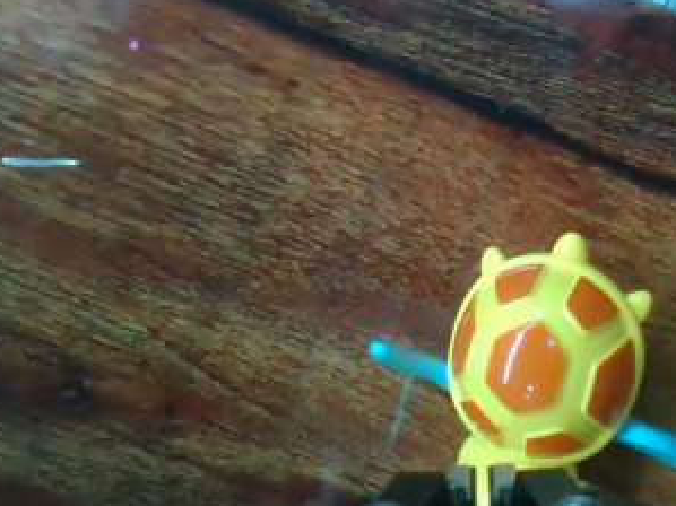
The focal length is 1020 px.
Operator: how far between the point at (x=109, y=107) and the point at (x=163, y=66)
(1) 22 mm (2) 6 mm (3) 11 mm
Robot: (1) 22 mm
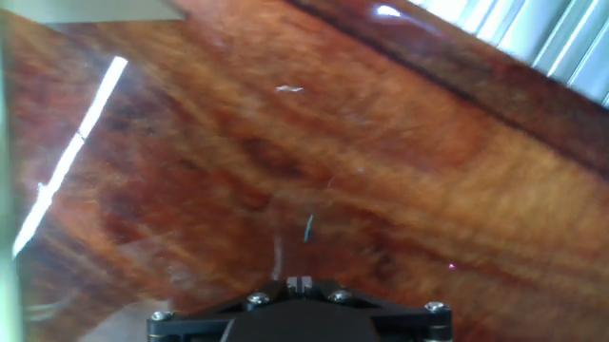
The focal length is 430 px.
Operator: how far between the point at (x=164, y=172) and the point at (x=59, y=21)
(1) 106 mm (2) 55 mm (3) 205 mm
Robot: (3) 205 mm
